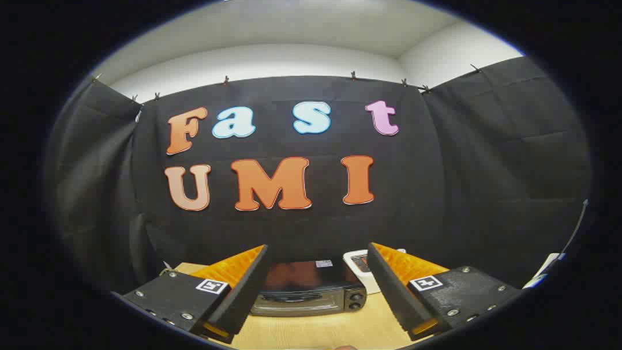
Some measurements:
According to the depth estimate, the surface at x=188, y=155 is 1015 mm from the camera.
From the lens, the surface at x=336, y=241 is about 1012 mm away.
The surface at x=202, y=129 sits 1047 mm from the camera.
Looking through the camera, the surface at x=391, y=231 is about 1047 mm away.
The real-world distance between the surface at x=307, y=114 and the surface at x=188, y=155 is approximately 811 mm.
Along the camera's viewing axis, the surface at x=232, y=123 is 1071 mm out.
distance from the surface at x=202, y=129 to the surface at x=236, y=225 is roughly 725 mm
